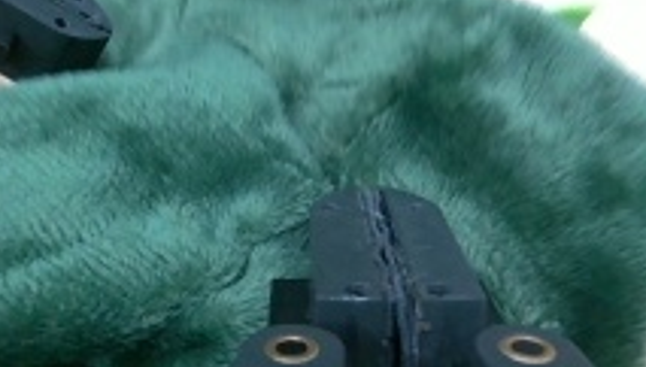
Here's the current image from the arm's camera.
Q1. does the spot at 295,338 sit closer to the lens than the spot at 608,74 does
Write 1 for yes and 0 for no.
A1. 1

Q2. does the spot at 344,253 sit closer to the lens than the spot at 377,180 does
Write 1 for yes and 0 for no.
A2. 1

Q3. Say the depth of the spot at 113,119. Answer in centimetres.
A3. 11.6 cm.

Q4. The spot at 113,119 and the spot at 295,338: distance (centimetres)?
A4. That's roughly 6.3 cm.

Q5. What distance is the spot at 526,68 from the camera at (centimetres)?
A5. Maybe 11.5 cm.

